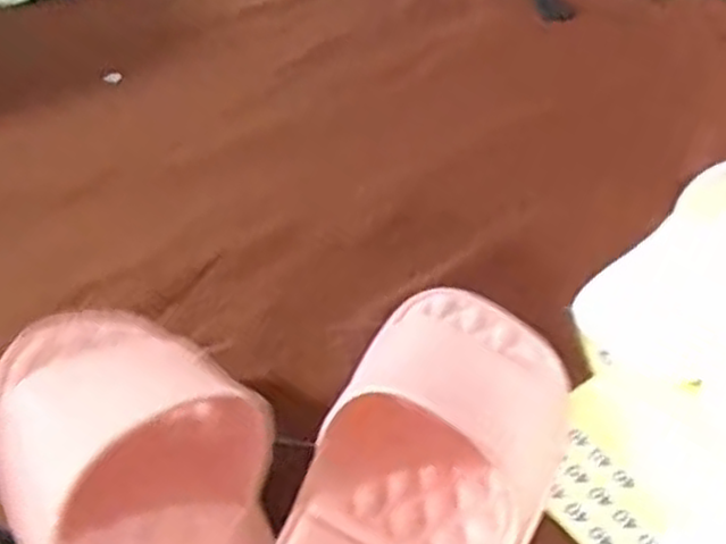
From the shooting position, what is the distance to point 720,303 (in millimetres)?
437

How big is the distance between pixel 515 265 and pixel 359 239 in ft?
0.307

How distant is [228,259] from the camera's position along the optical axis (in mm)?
481

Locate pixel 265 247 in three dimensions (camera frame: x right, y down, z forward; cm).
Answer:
(-5.8, -1.5, 49.3)

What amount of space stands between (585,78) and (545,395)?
0.305m

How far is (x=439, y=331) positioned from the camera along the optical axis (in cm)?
39.9

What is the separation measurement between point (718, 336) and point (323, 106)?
0.305m

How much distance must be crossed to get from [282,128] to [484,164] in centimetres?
13.9

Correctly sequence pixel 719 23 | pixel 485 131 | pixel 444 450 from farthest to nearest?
pixel 719 23 > pixel 485 131 > pixel 444 450

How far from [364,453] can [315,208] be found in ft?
0.663

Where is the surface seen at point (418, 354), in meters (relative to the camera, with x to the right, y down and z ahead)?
(0.026, 0.039, 0.387)

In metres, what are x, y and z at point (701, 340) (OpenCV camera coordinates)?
(0.172, 0.035, 0.423)

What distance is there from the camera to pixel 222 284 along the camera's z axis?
18.48 inches

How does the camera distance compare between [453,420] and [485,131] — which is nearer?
[453,420]

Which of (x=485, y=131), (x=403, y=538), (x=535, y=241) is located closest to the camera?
(x=403, y=538)

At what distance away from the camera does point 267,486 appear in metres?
0.354

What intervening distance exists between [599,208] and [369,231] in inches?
5.71

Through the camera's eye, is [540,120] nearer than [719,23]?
Yes

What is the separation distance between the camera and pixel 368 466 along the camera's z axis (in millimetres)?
351

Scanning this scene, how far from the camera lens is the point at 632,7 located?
2.372 feet

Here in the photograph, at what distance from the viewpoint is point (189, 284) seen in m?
0.467

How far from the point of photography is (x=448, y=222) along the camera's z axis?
0.503 metres

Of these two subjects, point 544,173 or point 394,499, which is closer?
point 394,499
